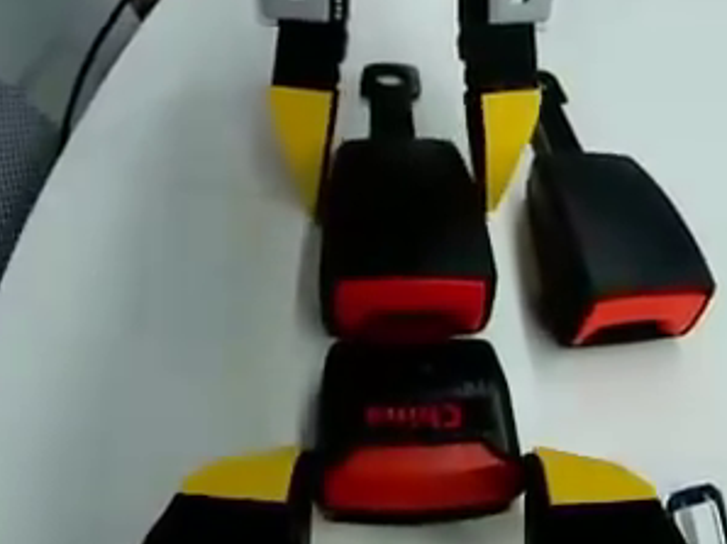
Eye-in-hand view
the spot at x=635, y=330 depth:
0.15 m.
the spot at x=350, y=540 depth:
0.13 m.
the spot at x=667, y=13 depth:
0.32 m.
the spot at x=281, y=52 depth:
0.16 m.
